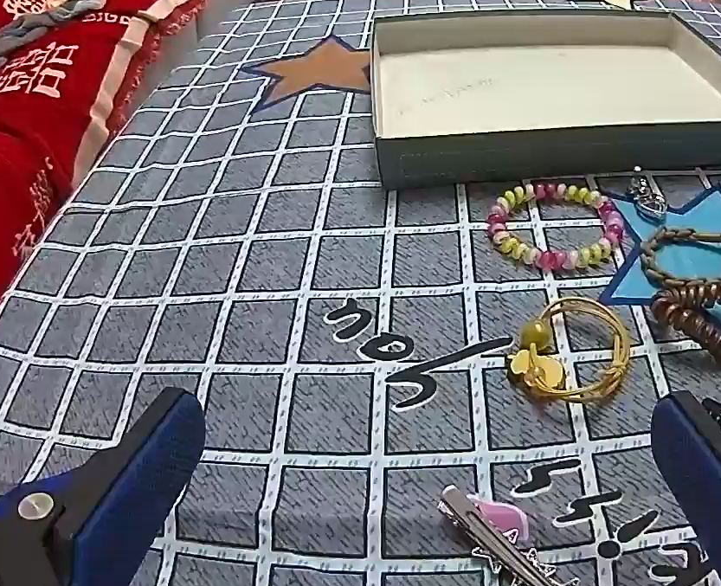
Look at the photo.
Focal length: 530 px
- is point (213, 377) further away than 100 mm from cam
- Yes
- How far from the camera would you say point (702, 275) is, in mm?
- 229 mm
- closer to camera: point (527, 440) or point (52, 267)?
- Point (527, 440)
